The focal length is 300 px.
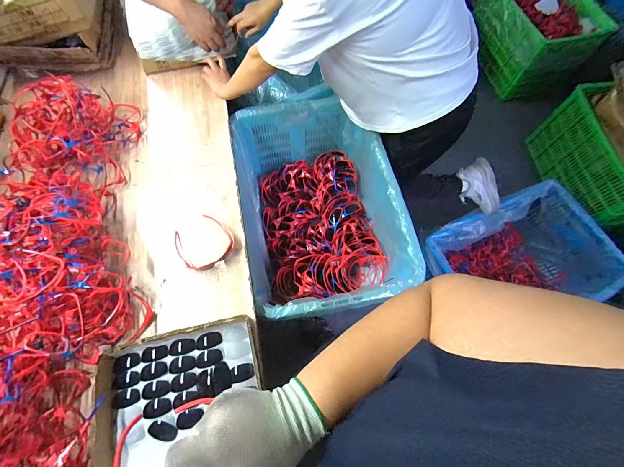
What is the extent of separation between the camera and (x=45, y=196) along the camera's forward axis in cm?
64.7

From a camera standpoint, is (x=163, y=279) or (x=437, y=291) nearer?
(x=437, y=291)

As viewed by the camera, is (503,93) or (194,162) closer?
(194,162)

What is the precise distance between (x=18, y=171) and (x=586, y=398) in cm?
104.6

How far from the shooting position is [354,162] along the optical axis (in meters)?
1.11

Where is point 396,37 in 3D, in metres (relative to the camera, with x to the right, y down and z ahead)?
(0.175, -0.409, 0.628)

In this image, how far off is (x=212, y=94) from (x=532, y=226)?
4.839 feet

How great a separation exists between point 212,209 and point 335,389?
61.9cm

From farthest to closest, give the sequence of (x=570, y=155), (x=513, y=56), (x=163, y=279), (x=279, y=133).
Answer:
(x=513, y=56) > (x=570, y=155) > (x=279, y=133) > (x=163, y=279)

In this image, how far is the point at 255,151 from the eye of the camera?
1075mm

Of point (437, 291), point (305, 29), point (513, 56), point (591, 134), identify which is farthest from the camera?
point (513, 56)

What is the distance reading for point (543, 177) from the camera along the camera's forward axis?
67.37 inches

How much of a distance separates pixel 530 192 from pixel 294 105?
1.00 meters

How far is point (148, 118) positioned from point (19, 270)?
0.56m

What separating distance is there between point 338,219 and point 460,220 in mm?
551

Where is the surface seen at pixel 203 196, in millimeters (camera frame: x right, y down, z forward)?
(-300, -101, 811)

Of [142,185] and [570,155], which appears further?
[570,155]

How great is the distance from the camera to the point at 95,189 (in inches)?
31.05

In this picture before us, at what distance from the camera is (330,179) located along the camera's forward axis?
1.08m

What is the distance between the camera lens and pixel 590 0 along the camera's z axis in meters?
1.69

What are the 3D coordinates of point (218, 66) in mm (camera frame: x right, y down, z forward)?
(-296, -526, 934)

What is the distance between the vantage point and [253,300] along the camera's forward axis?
2.285 feet

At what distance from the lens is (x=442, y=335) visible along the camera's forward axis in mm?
280
